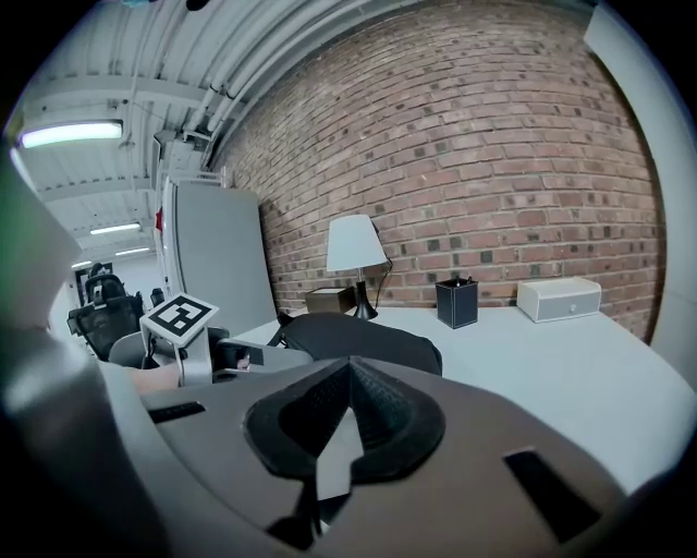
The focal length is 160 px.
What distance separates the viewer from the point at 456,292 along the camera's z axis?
379 mm

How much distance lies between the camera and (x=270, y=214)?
1.01 m

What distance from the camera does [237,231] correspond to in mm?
854

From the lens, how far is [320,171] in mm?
739

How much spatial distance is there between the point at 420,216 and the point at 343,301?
1.491ft

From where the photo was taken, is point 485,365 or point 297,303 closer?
point 485,365

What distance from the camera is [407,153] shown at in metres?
0.52

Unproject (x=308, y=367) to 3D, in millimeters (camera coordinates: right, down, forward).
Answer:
(-24, 54, 90)

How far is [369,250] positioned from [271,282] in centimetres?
90.0

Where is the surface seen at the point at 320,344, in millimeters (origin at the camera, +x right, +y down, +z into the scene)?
(-56, 131, 304)

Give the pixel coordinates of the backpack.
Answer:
(365,341)

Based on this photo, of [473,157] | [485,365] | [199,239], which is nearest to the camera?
[485,365]

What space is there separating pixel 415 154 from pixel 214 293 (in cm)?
114.3

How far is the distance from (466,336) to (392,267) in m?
0.38

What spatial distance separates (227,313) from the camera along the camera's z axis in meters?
0.79

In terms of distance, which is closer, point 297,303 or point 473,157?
point 473,157

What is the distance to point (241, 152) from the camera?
113.7cm

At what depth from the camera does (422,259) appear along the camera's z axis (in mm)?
584
